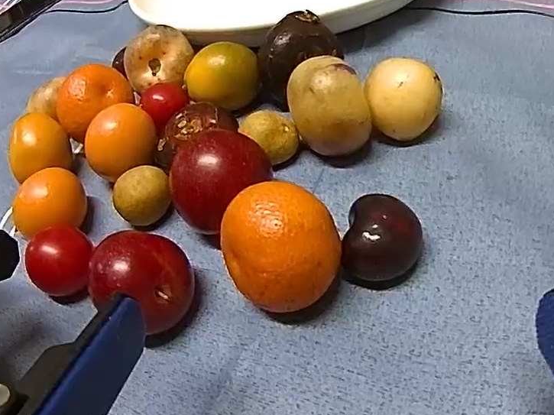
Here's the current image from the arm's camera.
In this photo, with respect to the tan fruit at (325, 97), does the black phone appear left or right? left
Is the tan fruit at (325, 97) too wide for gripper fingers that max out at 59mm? No.
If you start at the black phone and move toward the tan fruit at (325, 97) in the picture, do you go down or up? down
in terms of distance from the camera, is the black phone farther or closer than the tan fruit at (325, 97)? farther
